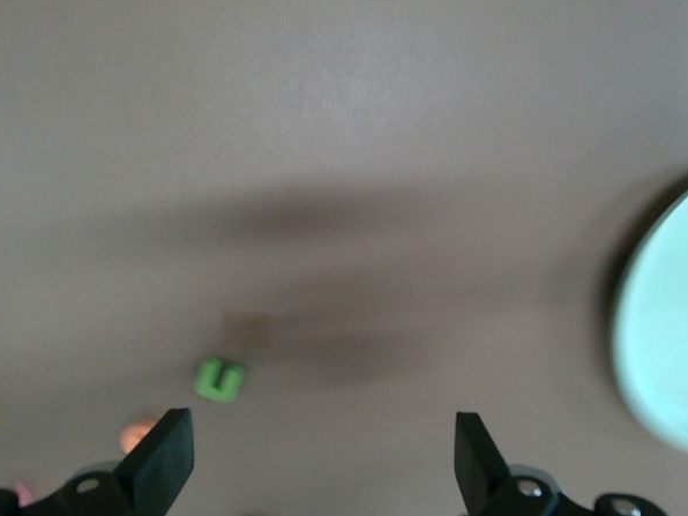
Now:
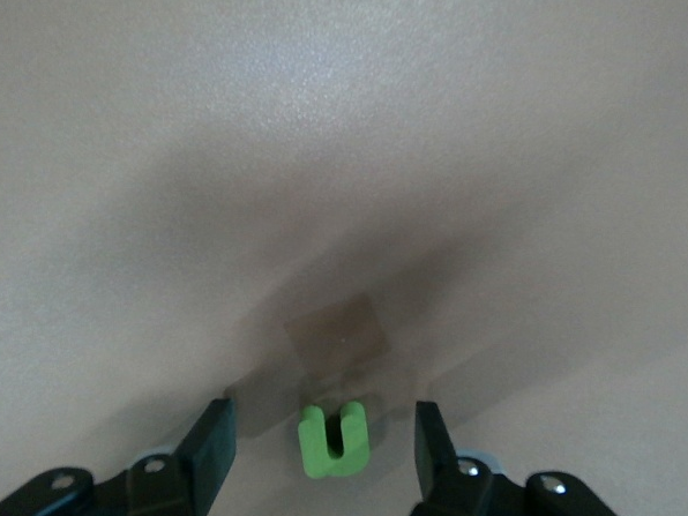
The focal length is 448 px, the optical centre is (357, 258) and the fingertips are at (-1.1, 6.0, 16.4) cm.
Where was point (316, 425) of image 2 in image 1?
[210, 366]
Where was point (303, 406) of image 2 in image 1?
[207, 355]
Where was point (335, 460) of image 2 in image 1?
[216, 391]
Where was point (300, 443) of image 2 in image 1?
[198, 374]
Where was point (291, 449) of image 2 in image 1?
[189, 374]
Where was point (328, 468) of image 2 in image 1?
[210, 393]
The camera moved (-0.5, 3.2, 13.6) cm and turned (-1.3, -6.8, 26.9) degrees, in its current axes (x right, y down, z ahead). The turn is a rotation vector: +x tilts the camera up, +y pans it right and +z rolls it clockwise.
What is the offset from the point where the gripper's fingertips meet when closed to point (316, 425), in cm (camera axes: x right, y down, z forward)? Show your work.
Match in image 1: (210, 366)
Lens distortion: small
Without the rotation = (210, 366) rotated by (1.3, 6.8, -26.9) degrees = (326, 394)
Shift in y = 394 − 425 = -31 px
Pixels from centre = 394 − 258 = 136 px
Depth = (focal length × move down − pixels from centre × move ahead) ÷ shift = (448 × 3.2 − 136 × 13.6) ÷ (-31) = (1433.6 − 1849.6) ÷ (-31) = -416 ÷ (-31) = 13.4 cm
Right of the camera = (x − centre x) × depth ÷ focal length = (316 − 357) × 13.4 ÷ 448 = -1.2 cm
Down from the camera = (y − centre y) × depth ÷ focal length = (425 − 258) × 13.4 ÷ 448 = 5.0 cm
From the fingertips = (right, down, depth) − fingertips = (-1.2, 5.0, 13.4) − (-1.1, 6.0, 16.4) = (-0.1, -1.0, -3.0) cm
Between the fingers? maybe
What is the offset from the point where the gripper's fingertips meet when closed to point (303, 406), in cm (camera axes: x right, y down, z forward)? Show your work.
Match in image 1: (207, 355)
Lens distortion: small, but the point shifts too little to triangulate reliably
Depth by eye ≈ 15.6 cm
Right of the camera = (x − centre x) × depth ÷ focal length = (303 − 357) × 15.6 ÷ 448 = -1.9 cm
Down from the camera = (y − centre y) × depth ÷ focal length = (406 − 258) × 15.6 ÷ 448 = 5.2 cm
From the fingertips = (right, down, depth) − fingertips = (-1.9, 5.2, 15.6) − (-1.1, 6.0, 16.4) = (-0.8, -0.8, -0.8) cm
Between the fingers? yes
